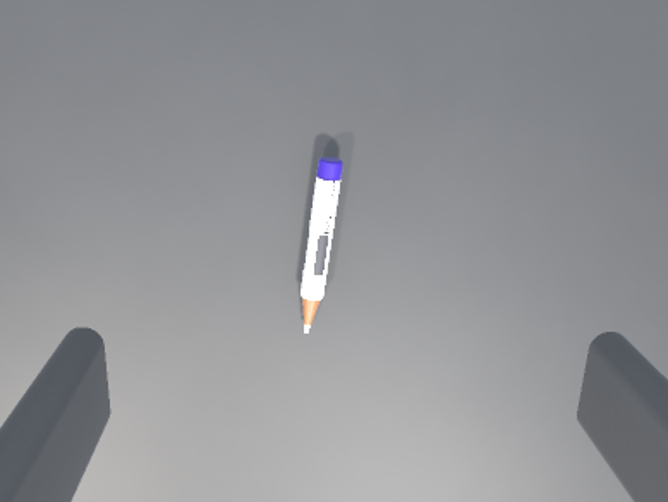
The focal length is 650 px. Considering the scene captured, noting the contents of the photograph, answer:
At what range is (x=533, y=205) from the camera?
365mm

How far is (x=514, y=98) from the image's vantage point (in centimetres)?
34.4

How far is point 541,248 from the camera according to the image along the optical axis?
0.374 metres

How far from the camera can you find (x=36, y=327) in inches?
14.38

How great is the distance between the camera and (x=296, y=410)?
39.7 cm

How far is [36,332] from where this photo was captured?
366 millimetres

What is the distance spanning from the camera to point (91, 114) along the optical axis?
328 mm

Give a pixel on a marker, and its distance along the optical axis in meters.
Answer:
[320,236], 0.347 meters

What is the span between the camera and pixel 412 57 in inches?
13.09
